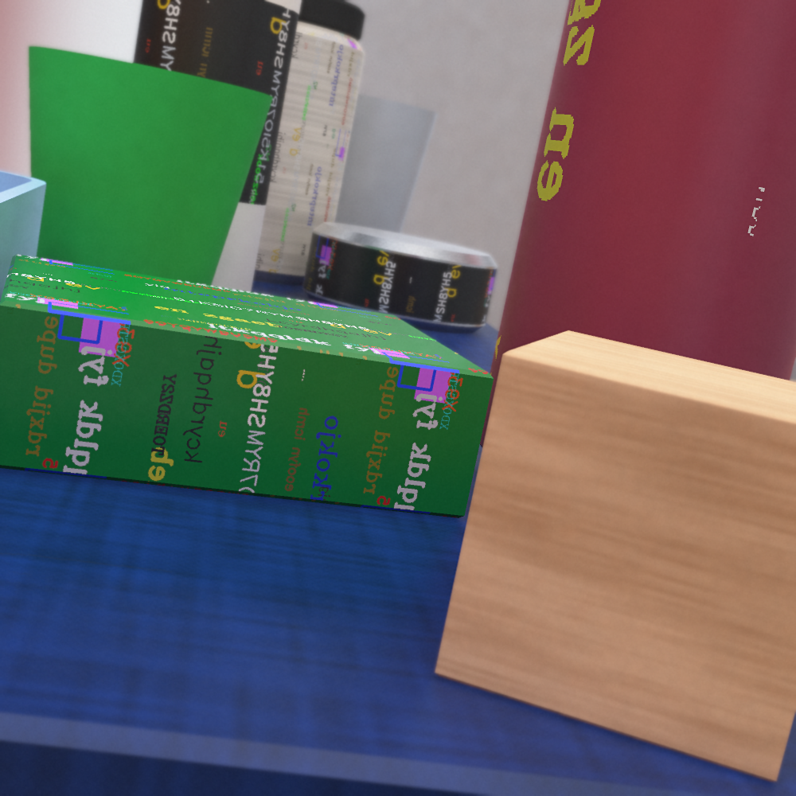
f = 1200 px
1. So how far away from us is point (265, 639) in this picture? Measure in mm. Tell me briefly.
The estimated depth of point (265, 639) from the camera is 156 millimetres.
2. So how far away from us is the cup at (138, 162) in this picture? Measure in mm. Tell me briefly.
The estimated depth of the cup at (138, 162) from the camera is 365 millimetres.
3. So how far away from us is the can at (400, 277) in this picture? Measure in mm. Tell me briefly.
The estimated depth of the can at (400, 277) from the camera is 503 millimetres.
